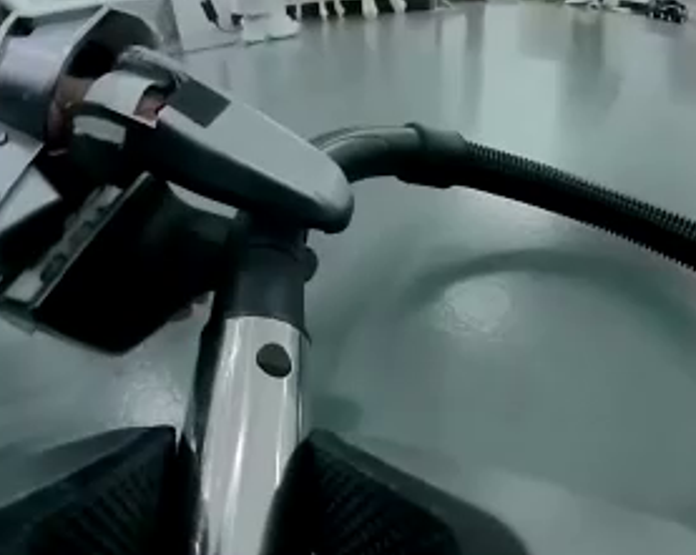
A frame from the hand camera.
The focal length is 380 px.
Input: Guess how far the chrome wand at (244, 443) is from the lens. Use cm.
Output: 9.7
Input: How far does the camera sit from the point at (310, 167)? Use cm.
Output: 13.7
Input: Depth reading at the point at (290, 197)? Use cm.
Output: 13.1
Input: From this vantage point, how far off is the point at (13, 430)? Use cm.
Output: 18.7
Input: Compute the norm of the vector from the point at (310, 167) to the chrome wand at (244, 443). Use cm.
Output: 9.6
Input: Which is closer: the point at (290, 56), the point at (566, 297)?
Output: point at (566, 297)
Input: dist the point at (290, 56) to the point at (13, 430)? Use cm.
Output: 126.3
